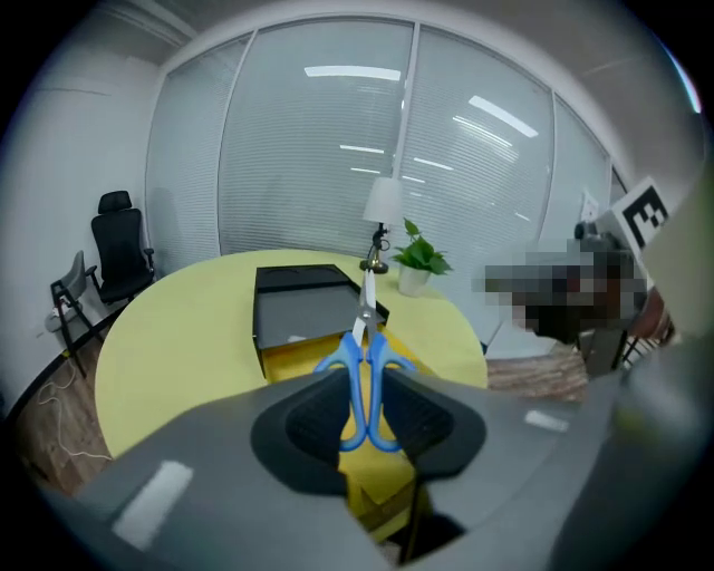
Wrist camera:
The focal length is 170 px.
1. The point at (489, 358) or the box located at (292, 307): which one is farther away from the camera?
the point at (489, 358)
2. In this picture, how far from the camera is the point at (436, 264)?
18.8in
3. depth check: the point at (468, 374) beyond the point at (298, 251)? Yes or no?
no
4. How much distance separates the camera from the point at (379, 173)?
30.2in
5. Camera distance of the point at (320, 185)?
31.6in
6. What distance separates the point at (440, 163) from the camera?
28.7in
